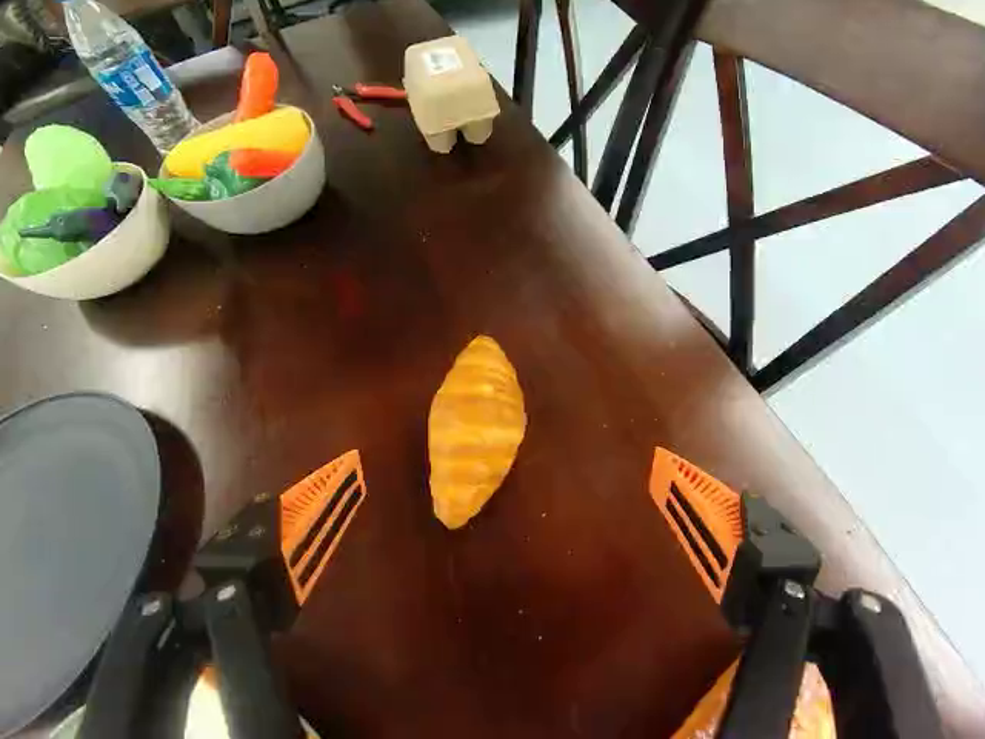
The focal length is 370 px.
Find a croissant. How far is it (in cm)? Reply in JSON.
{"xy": [479, 431], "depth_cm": 24.1}
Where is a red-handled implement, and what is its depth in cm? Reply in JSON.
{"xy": [370, 96], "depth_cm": 51.3}
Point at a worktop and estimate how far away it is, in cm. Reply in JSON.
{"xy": [385, 293], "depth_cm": 35.5}
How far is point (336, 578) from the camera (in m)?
0.246
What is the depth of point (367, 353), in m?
0.325
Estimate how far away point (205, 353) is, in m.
0.339
